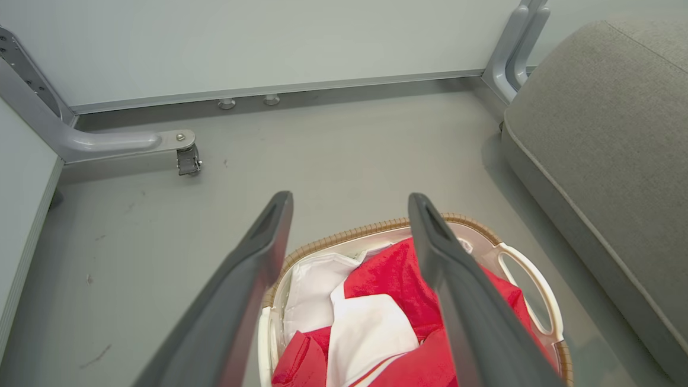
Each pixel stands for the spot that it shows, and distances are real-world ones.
How far apart, point to point, are pixel (x=156, y=169) and pixel (x=466, y=225)?
=> 55.6 cm
What's the as-the-crow-flies distance from pixel (x=339, y=200) to pixel (x=381, y=144)?
=> 18.1 cm
Would pixel (x=339, y=200) be more than 30 cm from the camera in this shot? (Y/N)
=> Y
What distance separates pixel (x=381, y=144) from the camera?
=> 64.6 cm
